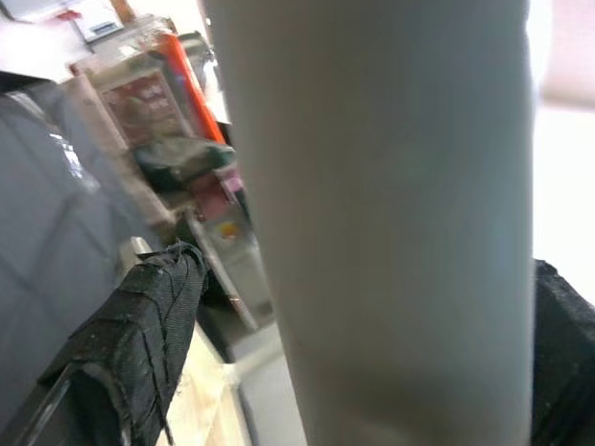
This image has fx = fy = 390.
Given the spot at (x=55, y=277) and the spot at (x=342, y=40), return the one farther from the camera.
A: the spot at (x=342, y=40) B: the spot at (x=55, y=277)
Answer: B
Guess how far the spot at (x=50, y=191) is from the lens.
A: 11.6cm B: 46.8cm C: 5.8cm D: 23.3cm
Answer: B
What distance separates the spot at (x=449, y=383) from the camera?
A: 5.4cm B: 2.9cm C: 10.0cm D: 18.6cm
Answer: A
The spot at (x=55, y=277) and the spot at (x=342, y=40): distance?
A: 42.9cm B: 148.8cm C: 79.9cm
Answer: A
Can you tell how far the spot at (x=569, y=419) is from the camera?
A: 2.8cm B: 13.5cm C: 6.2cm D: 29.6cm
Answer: C
